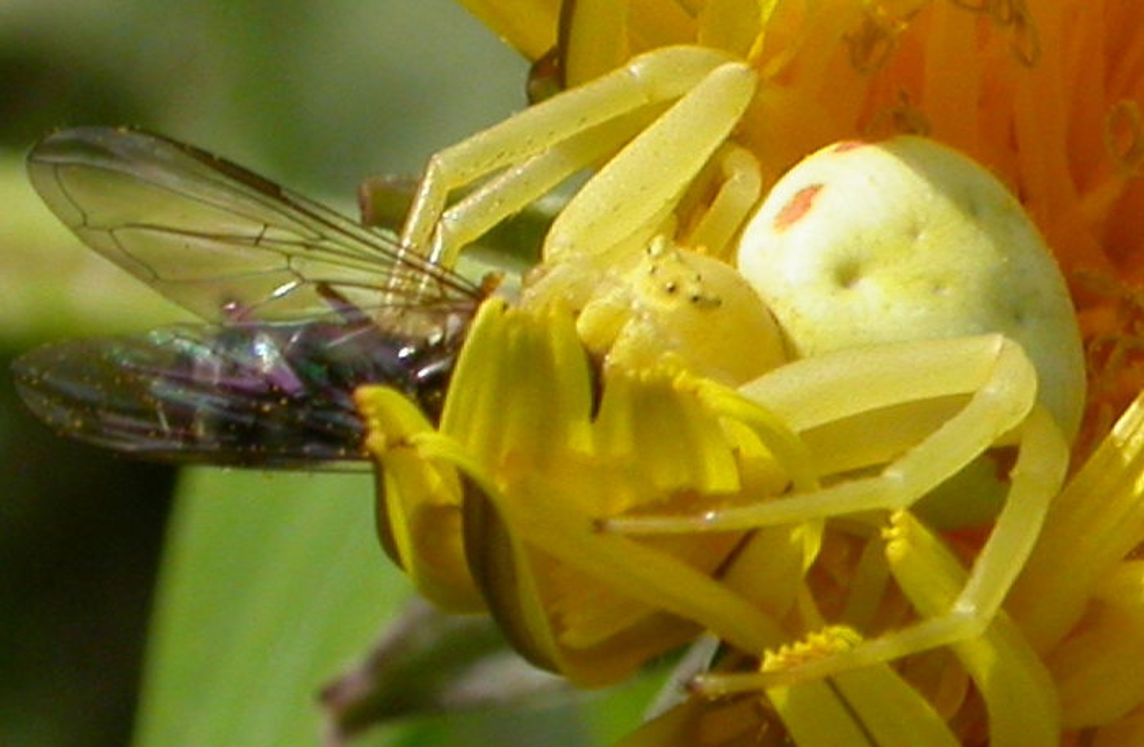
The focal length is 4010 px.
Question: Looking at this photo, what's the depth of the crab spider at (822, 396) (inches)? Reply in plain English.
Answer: Seen from the camera, the crab spider at (822, 396) lies at a depth of 2.9 inches.

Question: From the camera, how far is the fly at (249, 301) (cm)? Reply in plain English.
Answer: Looking through the camera, the fly at (249, 301) is about 7.6 centimeters away.

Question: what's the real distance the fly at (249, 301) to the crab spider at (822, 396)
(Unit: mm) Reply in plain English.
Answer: The real-world distance between the fly at (249, 301) and the crab spider at (822, 396) is approximately 11 millimeters.

